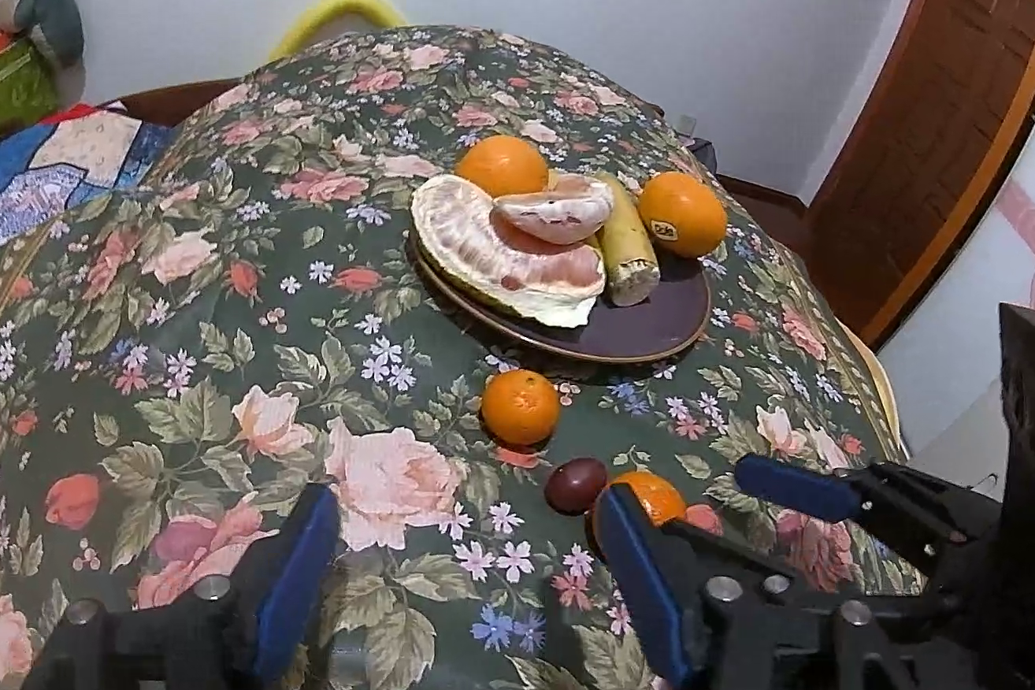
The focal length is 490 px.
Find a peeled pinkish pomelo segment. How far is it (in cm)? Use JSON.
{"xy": [541, 280], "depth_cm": 24.3}
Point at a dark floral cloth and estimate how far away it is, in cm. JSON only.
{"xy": [226, 334], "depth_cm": 20.5}
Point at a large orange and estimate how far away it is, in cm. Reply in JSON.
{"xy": [681, 213], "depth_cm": 27.4}
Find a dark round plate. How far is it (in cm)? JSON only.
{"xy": [651, 331], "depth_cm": 26.8}
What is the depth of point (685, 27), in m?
1.253
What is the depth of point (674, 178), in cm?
28.3
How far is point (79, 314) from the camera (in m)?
0.215
